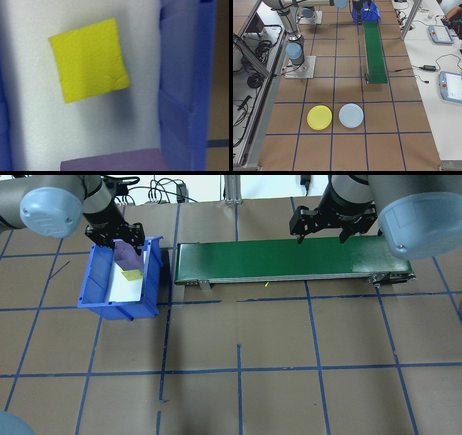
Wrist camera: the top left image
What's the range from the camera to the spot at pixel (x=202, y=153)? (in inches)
8.4 inches.
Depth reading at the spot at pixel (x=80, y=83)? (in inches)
9.6 inches.
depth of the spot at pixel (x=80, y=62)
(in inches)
9.5 inches.
